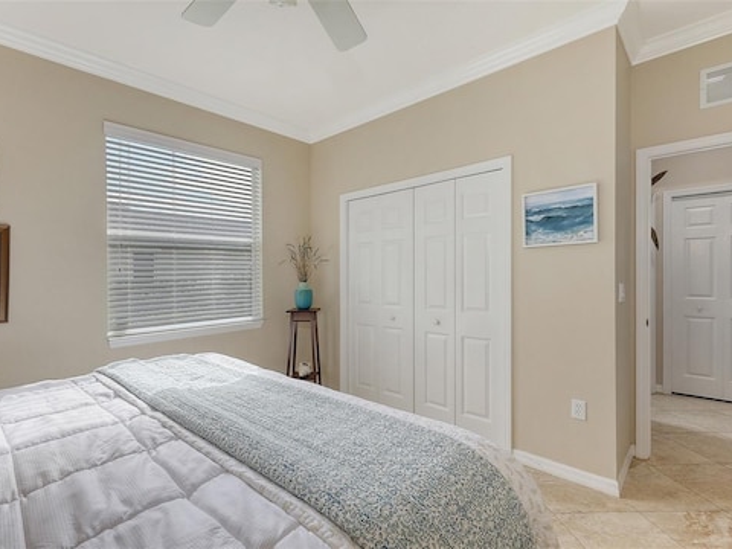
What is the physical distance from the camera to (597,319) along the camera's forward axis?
7.63 ft

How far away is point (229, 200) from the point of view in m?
3.21

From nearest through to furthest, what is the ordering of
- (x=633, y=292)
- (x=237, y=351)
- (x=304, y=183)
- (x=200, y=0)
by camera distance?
(x=200, y=0), (x=633, y=292), (x=237, y=351), (x=304, y=183)

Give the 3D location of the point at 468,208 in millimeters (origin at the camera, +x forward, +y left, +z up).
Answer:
(2841, -714, 472)

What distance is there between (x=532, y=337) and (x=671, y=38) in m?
2.02

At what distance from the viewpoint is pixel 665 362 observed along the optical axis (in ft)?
14.2

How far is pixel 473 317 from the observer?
9.25ft

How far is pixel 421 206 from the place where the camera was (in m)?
3.08

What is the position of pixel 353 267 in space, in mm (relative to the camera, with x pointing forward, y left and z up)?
(3561, 139, 63)

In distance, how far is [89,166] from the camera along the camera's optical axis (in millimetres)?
2382

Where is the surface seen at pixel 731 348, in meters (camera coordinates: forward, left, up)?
(4.02, -3.43, -0.70)

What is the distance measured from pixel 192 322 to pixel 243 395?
1758 mm

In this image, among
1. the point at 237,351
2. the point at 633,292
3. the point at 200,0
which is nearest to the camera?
the point at 200,0

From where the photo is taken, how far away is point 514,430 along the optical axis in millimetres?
2638

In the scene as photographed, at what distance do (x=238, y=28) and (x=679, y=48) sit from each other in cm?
268

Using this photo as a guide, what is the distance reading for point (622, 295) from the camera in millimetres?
2420

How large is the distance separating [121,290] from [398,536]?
8.33 feet

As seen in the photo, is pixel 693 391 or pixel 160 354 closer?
pixel 160 354

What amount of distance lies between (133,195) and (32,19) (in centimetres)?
108

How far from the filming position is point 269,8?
6.79 ft

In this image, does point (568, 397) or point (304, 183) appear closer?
point (568, 397)

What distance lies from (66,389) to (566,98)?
10.0ft

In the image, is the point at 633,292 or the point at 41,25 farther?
the point at 633,292
